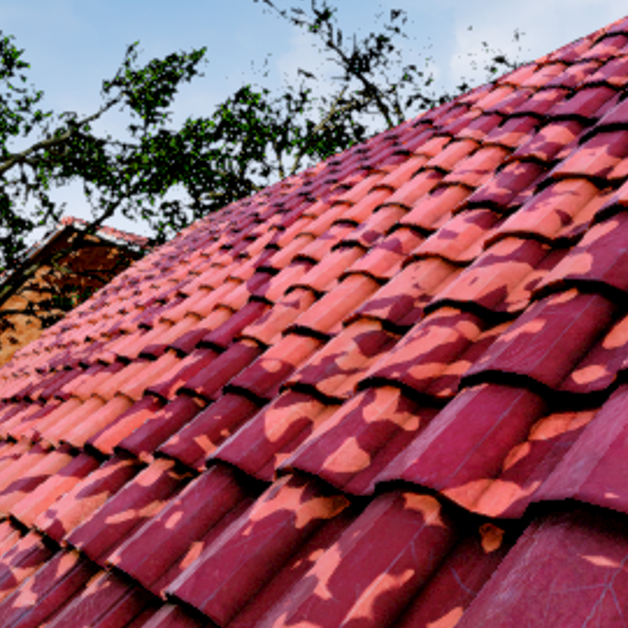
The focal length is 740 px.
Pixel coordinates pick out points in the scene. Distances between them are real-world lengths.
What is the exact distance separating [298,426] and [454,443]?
100cm

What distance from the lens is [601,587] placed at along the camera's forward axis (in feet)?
4.85

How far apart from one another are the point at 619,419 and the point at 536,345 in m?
0.56

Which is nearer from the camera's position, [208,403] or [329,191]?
[208,403]

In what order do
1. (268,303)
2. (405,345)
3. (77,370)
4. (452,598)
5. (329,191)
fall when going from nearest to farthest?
1. (452,598)
2. (405,345)
3. (268,303)
4. (77,370)
5. (329,191)

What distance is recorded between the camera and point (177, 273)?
802cm

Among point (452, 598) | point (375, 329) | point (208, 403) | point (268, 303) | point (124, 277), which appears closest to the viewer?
point (452, 598)

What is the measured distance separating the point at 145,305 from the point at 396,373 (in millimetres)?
5325

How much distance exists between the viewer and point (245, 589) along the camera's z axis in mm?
2198

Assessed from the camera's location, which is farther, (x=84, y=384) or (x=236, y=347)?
(x=84, y=384)

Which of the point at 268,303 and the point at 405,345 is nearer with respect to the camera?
the point at 405,345

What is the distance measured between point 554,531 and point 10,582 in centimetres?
266

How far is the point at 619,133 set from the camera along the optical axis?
12.1ft

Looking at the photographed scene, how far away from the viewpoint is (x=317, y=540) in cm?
230

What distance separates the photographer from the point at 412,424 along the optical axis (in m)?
2.57

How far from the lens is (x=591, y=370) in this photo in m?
2.23

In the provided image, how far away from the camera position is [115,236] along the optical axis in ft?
81.8

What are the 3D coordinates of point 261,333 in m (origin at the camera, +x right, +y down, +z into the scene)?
(-0.31, 0.12, 4.29)

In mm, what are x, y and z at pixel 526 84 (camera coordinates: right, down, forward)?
(1688, -1836, 6069)

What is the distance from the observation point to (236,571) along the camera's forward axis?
2.24 metres

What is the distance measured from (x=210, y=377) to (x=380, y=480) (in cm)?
206

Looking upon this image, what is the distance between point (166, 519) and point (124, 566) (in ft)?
0.76

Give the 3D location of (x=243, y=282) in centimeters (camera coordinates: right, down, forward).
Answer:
(-59, -25, 602)
